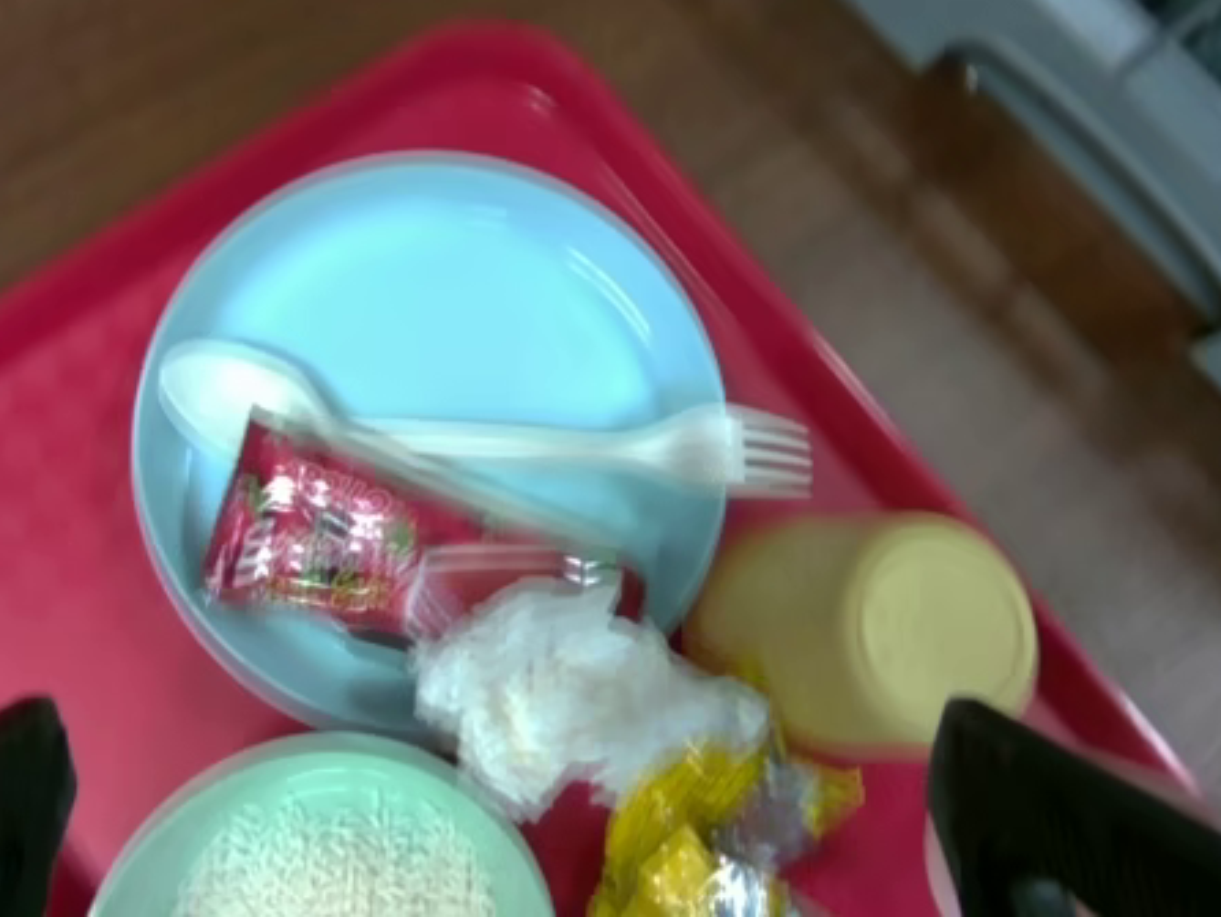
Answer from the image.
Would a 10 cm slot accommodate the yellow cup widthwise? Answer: yep
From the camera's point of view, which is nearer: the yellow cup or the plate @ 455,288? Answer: yellow cup
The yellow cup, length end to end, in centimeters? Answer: 9.5
